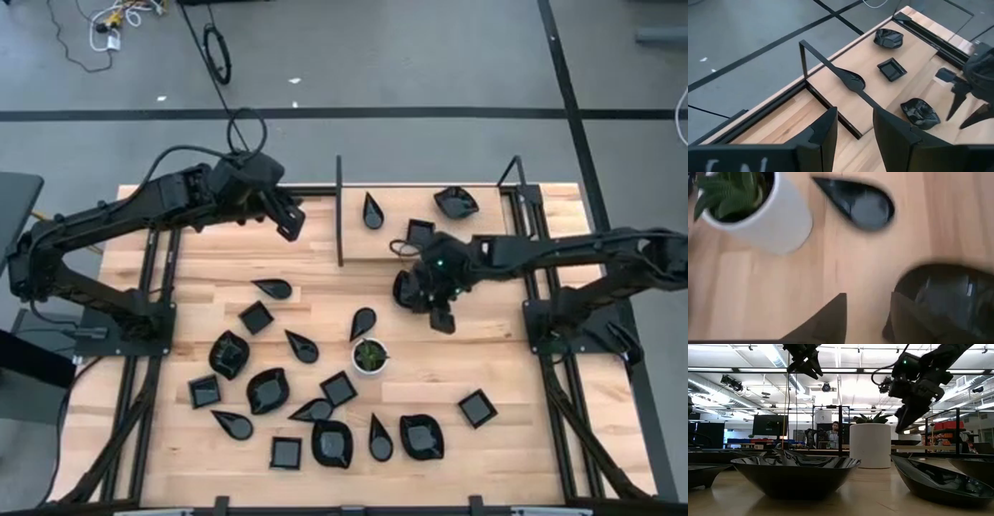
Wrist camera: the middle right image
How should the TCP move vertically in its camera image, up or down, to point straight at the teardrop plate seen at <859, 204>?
up
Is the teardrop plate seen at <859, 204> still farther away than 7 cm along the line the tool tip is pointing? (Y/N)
Y
